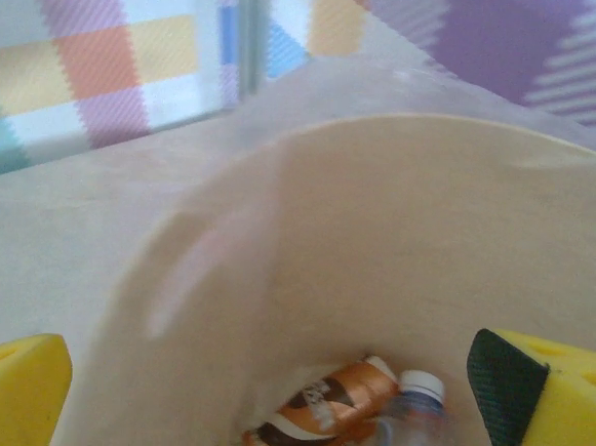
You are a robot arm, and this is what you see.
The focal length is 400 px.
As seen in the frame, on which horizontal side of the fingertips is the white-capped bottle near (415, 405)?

right

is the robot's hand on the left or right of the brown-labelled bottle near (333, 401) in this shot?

left

